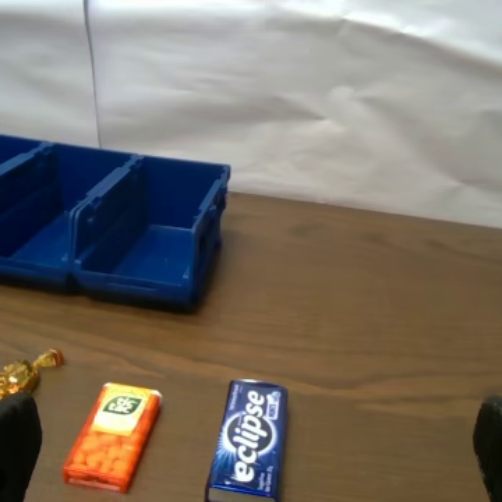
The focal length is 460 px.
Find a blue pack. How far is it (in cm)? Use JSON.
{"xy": [247, 438], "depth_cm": 25.8}
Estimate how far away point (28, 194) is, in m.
0.449
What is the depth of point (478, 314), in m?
0.436
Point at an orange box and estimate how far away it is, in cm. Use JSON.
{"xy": [113, 432], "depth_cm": 26.6}
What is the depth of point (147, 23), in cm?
52.7
